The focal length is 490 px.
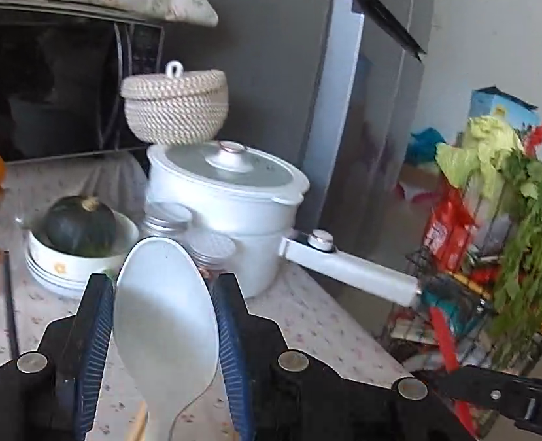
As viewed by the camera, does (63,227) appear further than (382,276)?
No

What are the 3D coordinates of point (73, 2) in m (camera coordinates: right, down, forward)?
(-0.288, -0.337, 0.496)

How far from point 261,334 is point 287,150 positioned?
0.744 metres

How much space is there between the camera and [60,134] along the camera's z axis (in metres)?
0.589

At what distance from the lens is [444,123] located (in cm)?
274.0

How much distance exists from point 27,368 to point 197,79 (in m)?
0.542

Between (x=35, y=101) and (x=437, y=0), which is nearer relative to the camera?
(x=35, y=101)

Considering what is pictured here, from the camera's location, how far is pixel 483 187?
0.515 m

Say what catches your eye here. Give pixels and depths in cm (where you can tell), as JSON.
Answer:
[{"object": "white plastic spoon", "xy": [164, 331]}, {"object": "microwave", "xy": [27, 82], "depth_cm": 49.2}]

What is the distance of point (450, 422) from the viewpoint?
0.061 meters

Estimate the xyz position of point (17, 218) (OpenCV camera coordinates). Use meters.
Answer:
(-0.340, 0.002, 0.468)

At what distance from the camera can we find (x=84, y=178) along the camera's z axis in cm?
69.7

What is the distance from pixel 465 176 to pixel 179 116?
428 millimetres

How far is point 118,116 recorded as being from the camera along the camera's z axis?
0.672 meters

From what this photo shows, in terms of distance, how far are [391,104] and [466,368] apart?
94.9 centimetres

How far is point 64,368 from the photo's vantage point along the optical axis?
0.066 metres

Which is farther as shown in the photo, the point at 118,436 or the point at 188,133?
the point at 188,133

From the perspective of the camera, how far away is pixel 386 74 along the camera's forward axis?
912 mm
